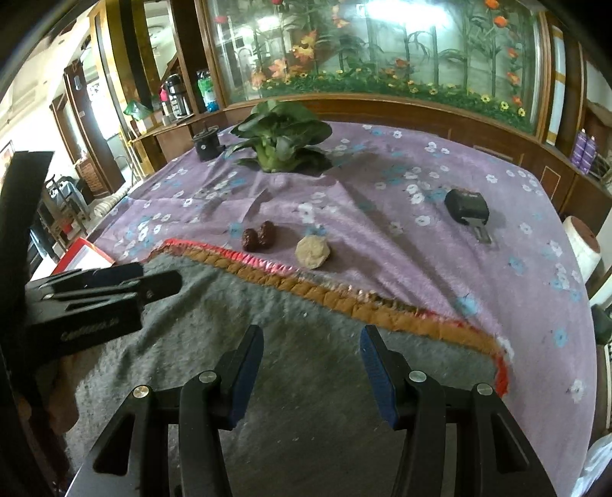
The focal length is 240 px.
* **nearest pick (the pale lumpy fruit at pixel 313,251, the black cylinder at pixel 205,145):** The pale lumpy fruit.
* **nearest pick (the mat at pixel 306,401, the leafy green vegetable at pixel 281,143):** The mat.
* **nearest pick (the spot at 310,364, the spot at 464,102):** The spot at 310,364.
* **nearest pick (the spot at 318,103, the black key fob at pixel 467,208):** The black key fob at pixel 467,208.
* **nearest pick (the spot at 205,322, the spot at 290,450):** The spot at 290,450.
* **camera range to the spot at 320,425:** 0.13 m.
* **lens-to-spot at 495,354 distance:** 0.12 m.
